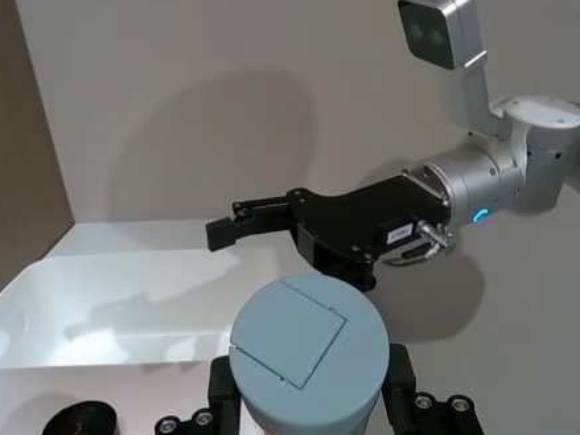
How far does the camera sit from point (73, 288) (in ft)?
2.069

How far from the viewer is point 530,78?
2.733ft

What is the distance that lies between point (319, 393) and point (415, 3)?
22.9 cm

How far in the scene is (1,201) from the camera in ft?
2.505

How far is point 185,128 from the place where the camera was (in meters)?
0.879

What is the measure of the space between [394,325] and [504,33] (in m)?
0.569

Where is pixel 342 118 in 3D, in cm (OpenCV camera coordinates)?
(8.8, -16.6, 86.7)

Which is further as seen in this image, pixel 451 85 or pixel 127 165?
pixel 127 165

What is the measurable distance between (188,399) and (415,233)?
0.259 m

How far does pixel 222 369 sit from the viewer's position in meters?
0.172

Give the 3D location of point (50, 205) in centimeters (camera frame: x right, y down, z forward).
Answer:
(-41.0, -2.1, 89.0)

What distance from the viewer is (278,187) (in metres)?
0.921

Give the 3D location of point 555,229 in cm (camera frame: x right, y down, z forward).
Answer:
(48.4, 2.2, 94.5)

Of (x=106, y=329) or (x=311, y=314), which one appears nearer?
(x=311, y=314)

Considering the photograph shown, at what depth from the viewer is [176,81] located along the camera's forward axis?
845mm

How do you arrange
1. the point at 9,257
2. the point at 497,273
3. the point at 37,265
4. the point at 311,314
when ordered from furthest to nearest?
the point at 497,273 > the point at 9,257 > the point at 37,265 > the point at 311,314

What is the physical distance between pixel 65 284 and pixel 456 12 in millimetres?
538

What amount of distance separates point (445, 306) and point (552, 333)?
0.233 m

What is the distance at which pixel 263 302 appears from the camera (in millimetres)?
174

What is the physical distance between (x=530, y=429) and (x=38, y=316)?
1046 millimetres

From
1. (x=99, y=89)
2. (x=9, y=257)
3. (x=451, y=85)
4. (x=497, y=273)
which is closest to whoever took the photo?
(x=451, y=85)

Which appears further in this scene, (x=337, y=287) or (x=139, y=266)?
(x=139, y=266)

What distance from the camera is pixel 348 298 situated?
0.174 m
